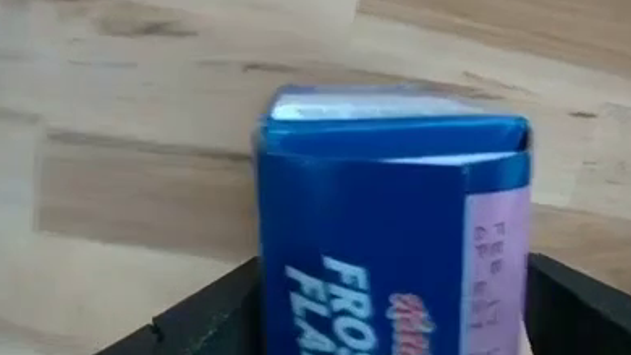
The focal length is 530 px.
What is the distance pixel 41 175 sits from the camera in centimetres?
19.7

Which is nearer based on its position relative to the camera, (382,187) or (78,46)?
(382,187)

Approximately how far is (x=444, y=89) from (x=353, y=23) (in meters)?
0.041

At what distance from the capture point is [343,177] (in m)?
0.079

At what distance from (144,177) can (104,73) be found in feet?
0.127

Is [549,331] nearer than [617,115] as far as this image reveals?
Yes

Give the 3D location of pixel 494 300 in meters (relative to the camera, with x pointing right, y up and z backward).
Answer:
(0.029, -0.020, -0.083)

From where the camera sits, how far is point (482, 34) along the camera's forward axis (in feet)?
0.624

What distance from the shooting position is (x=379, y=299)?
82 millimetres

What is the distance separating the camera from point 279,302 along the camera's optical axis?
0.087 meters

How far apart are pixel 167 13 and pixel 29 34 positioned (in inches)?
1.86

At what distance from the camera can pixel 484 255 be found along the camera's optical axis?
8.1 cm

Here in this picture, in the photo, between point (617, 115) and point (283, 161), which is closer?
point (283, 161)

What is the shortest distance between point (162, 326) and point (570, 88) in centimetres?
17.8

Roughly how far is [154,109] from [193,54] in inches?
0.95

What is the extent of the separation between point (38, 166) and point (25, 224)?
0.075 ft

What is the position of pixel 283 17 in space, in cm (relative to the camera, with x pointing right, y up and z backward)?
(-1.1, 5.6, -18.8)

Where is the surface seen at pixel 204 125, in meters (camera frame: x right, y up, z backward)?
(-0.040, 0.019, -0.194)

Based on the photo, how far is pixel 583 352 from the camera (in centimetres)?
7.9

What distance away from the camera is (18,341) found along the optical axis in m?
0.210

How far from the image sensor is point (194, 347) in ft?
0.220
